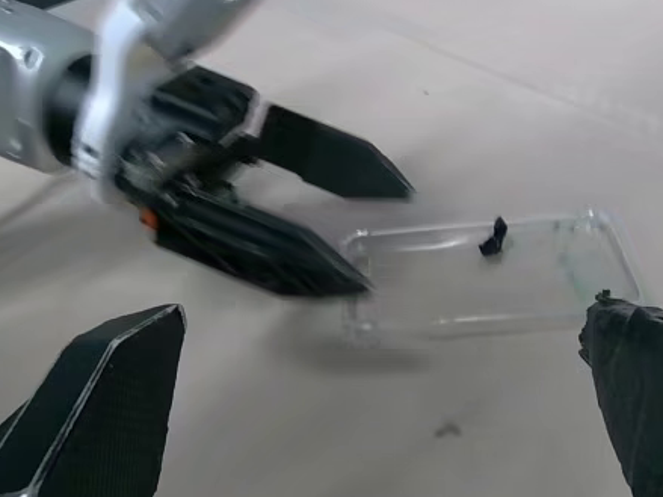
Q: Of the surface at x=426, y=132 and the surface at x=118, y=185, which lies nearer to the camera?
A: the surface at x=118, y=185
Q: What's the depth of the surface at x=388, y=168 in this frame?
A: around 25.8 cm
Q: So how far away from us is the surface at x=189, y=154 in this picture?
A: around 21.5 cm
